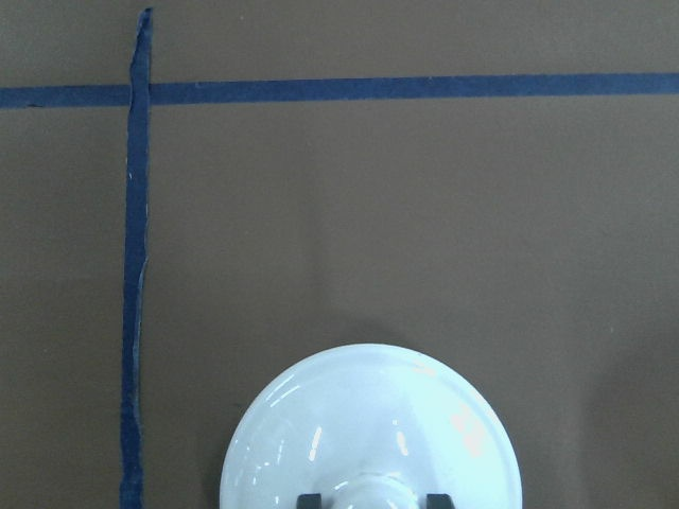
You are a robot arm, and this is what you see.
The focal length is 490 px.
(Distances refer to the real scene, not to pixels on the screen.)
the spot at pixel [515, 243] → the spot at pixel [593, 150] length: 5.3 cm
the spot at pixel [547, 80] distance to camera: 21.3 cm
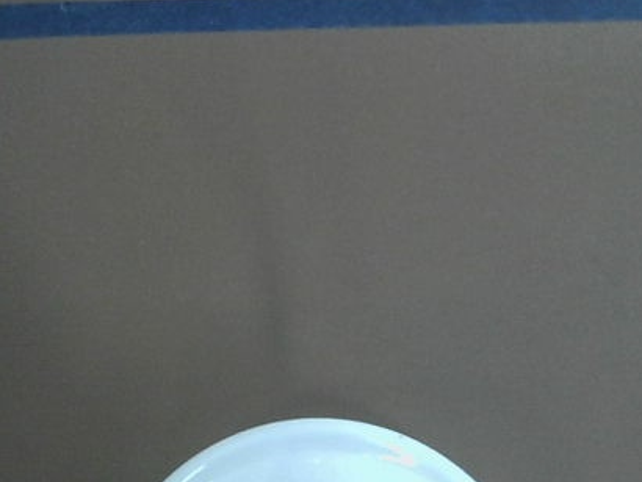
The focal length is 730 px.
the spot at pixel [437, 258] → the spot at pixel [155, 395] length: 8.1 cm
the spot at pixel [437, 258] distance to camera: 19.2 cm
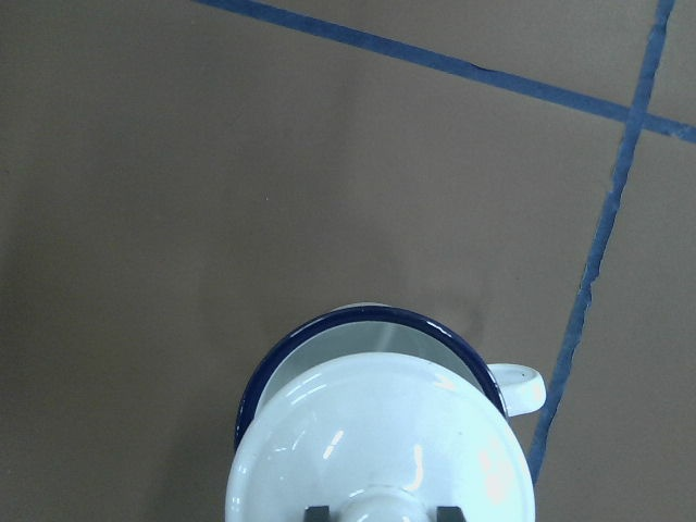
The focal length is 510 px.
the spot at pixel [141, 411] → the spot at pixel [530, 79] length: 30.2 cm
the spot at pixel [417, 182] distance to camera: 29.9 cm
